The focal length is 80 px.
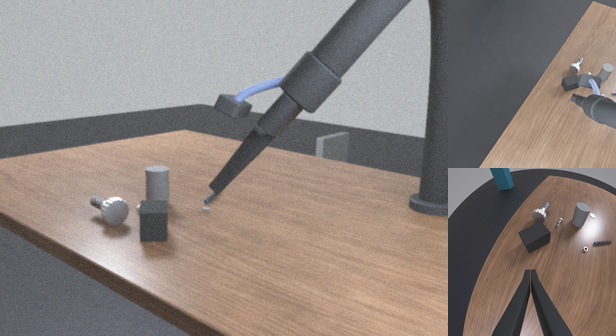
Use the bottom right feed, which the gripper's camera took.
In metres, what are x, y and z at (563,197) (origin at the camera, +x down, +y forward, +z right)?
(-0.262, 0.324, 0.151)

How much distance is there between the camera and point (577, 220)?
0.224 metres

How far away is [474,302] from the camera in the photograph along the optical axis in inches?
7.51

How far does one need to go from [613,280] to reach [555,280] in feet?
0.619

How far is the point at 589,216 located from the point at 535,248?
256 mm

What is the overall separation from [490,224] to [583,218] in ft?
4.648

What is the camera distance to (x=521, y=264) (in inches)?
8.75

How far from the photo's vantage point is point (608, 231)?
8.71 inches

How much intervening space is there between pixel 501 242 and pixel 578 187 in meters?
0.562

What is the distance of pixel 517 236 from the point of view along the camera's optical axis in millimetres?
261

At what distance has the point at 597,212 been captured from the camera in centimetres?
26.5

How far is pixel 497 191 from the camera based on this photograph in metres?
1.887

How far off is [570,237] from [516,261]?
0.565ft

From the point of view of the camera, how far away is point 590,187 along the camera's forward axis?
0.369 meters

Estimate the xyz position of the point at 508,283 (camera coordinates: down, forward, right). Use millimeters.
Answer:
(82, 206, -63)

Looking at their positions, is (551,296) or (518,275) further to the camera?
(518,275)

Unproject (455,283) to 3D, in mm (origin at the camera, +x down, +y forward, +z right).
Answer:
(526, 906, -1265)

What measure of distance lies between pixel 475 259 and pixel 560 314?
123.0cm

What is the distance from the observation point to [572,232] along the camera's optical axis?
240 millimetres
